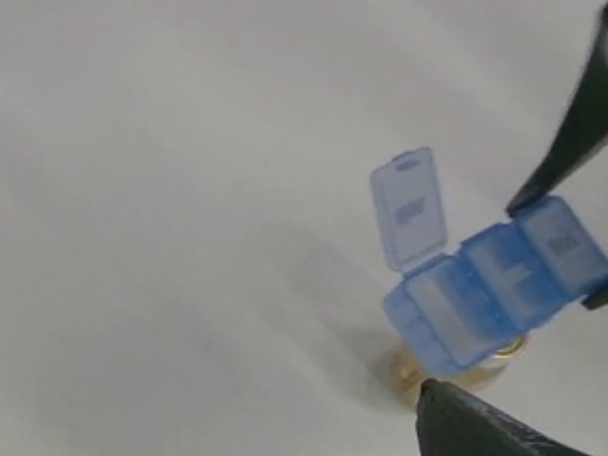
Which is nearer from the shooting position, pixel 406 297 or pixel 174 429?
pixel 406 297

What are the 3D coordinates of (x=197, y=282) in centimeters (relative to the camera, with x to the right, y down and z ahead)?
(-7.0, 3.5, 49.6)

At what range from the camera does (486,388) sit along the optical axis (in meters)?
0.52

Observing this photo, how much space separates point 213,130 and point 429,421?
433mm

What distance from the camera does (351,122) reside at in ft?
1.94

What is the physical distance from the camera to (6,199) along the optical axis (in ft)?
1.60

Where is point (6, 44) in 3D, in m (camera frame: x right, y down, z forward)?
(-0.214, -0.133, 0.546)

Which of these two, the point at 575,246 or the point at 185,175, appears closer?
the point at 575,246

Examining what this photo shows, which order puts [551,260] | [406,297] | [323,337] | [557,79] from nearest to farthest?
[406,297] < [551,260] < [323,337] < [557,79]

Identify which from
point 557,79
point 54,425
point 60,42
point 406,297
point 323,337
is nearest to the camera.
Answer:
point 406,297

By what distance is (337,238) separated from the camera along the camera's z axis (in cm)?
53.9

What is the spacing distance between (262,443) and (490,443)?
0.36 meters

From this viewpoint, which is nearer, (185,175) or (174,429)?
(174,429)

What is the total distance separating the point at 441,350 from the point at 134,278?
260 millimetres

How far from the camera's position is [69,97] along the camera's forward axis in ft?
1.77

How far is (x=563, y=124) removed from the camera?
277 mm

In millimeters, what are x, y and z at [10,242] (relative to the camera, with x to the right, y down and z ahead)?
(-188, 9, 475)

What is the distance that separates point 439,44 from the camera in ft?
2.13

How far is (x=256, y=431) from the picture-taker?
459mm

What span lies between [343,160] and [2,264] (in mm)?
251

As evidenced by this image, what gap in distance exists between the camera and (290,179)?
55.2cm

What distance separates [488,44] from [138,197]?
12.74 inches

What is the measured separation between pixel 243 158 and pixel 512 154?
0.21 metres
